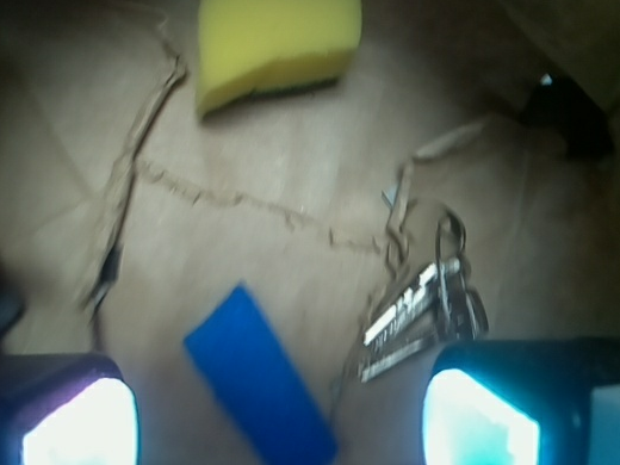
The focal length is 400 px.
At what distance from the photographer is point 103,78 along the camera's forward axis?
13.3 cm

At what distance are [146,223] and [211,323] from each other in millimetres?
44

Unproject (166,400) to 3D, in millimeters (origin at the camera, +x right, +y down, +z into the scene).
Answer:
(-51, 60, 134)

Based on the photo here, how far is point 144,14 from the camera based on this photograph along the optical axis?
0.14 metres

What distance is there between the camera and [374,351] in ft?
0.49

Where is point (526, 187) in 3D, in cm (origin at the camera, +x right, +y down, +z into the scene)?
(8.6, -1.8, 16.1)

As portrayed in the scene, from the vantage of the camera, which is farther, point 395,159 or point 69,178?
point 395,159

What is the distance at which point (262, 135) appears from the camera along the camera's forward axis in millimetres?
149

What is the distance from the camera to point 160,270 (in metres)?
0.14

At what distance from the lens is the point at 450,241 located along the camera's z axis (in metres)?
0.16

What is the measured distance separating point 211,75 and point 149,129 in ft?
0.12

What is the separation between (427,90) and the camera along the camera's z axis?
161 millimetres

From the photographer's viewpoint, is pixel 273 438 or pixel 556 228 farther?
pixel 556 228

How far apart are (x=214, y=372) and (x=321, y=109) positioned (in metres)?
0.10

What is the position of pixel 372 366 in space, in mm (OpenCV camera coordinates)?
(24, 52, 153)

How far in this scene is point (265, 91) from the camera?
149 mm

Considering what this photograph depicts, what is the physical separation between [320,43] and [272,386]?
4.37 inches

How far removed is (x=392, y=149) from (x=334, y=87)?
0.03 meters

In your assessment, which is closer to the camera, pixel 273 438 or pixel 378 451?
pixel 273 438

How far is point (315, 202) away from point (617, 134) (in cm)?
9.7

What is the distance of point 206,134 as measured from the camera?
0.14m
